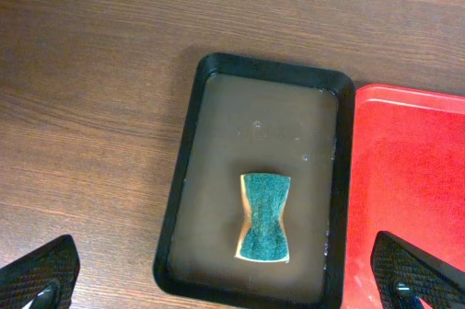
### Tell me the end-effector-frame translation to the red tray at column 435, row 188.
Right by 25.0 cm, down by 13.2 cm and forward by 22.6 cm

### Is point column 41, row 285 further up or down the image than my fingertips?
Down

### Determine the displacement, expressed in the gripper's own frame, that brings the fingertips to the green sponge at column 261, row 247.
Right by 3.5 cm, down by 15.6 cm and forward by 15.6 cm

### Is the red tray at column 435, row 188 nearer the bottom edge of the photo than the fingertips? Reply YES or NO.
NO

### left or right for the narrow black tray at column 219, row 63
Left

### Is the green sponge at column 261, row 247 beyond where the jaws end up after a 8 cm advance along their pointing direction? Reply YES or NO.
YES

